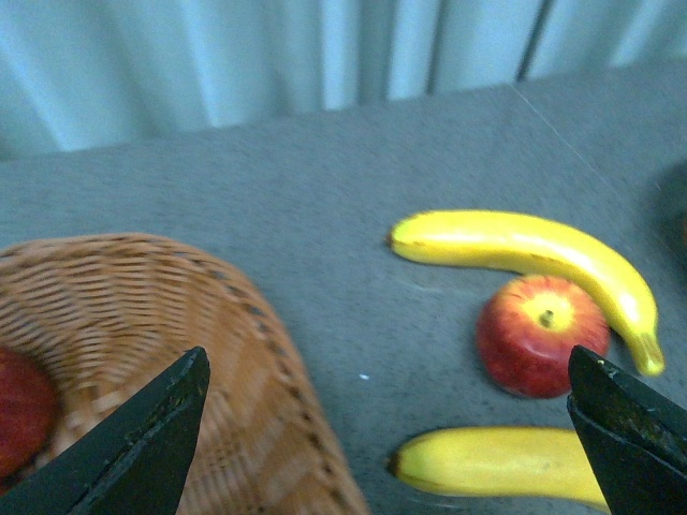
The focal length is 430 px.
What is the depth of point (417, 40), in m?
0.431
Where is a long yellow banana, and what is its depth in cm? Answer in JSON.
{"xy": [516, 241], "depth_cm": 30.0}
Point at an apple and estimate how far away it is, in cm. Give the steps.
Location: (532, 322)
Edge pixels: (493, 379), (584, 291)
Size in pixels = √((584 − 493)² + (379 − 291)²) = 127 px
Actual size ≈ 7.1 cm
Distance = focal length × actual size ÷ size in pixels = 430 × 7.1 ÷ 127 = 24.0 cm
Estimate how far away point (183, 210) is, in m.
0.358
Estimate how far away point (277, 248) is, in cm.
33.4
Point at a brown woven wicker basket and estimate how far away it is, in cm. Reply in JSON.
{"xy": [105, 308], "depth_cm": 26.6}
